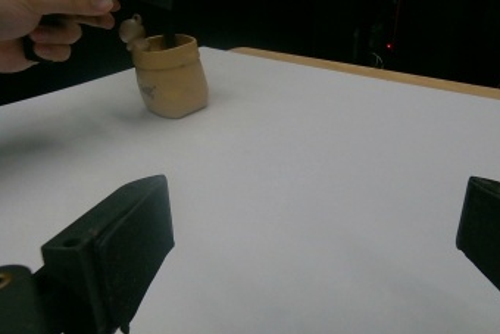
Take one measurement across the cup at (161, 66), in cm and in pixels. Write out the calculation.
Physical span ≈ 7.5 cm
Endpoints: (136, 75), (198, 53)
Apparent span = sqrt((198 - 136)^2 + (75 - 53)^2) = 66 px
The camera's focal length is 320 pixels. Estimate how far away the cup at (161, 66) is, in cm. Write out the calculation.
Depth = focal length * physical span / apparent span = 320 * 7.5 / 66 = 36.4 cm
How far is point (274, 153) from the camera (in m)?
0.29
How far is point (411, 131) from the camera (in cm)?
30.9
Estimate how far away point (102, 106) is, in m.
0.41
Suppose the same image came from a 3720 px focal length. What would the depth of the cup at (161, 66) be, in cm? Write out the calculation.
Depth = focal length * physical span / apparent span = 3720 * 7.5 / 66 = 422.7 cm
